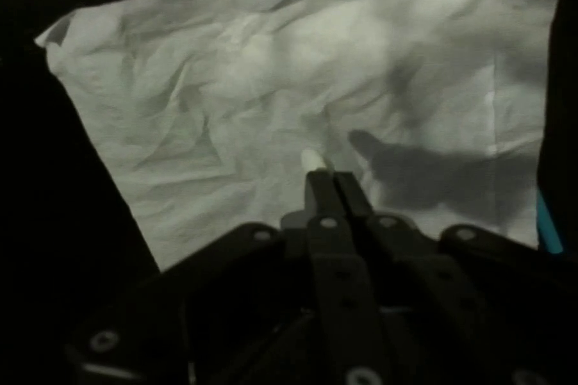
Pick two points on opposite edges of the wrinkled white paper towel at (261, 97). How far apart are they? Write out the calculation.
Real size: about 20.2 cm
Endpoints: (78, 110), (544, 79)
Apparent size = sqrt((544 - 78)^2 + (110 - 79)^2) = 467 px
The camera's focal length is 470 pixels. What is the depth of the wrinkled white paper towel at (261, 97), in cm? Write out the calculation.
Depth = focal length * real size / apparent size = 470 * 20.2 / 467 = 20.3 cm
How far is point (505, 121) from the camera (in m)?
0.197
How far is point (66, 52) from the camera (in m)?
0.206
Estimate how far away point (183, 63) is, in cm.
20.2
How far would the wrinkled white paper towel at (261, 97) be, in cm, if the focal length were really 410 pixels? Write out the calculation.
Depth = focal length * real size / apparent size = 410 * 20.2 / 467 = 17.7 cm
